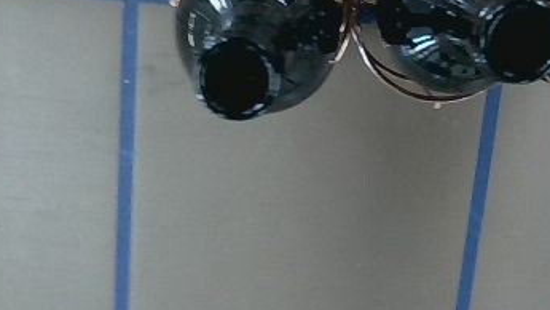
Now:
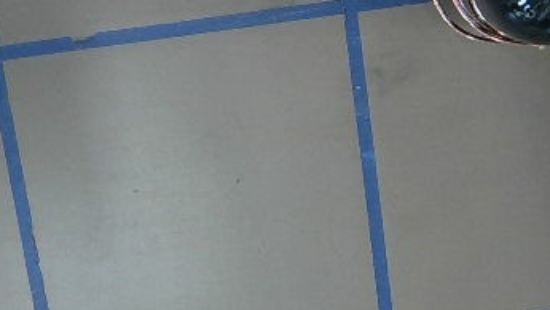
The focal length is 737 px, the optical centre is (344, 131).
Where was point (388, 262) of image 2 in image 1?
[130, 264]
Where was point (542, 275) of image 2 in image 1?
[287, 308]
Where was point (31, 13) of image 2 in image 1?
out of view
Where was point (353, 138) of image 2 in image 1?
[113, 131]
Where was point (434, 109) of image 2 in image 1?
[204, 120]
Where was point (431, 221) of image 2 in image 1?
[182, 232]
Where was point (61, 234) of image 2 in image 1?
out of view
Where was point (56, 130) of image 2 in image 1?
out of view
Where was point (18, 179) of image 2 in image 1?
out of view
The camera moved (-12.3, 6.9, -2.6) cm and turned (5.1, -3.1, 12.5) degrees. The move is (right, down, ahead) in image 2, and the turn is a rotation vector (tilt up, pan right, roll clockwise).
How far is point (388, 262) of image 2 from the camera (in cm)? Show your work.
Match in image 1: (130, 264)
Lens distortion: small
Corrected for the turn = (130, 264) rotated by (-5.1, 3.1, -12.5) degrees = (209, 370)
Parallax in x = 209 - 388 = -179 px
Pixels from centre = 209 - 344 = -135 px
Depth = (focal length * move right - pixels from centre * move ahead) / parallax = (737 * (-12.3) - (-135) * (-2.6)) / (-179) = (-9065.1 - 351) / (-179) = -9416.1 / (-179) = 52.6 cm
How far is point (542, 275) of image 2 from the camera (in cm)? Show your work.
Match in image 1: (287, 308)
Lens distortion: small
Corrected for the turn = (287, 308) rotated by (-5.1, 3.1, -12.5) degrees = (374, 382)
Parallax in x = 374 - 542 = -168 px
Pixels from centre = 374 - 344 = 30 px
Depth = (focal length * move right - pixels from centre * move ahead) / parallax = (737 * (-12.3) - 30 * (-2.6)) / (-168) = (-9065.1 - (-78)) / (-168) = -8987.1 / (-168) = 53.5 cm
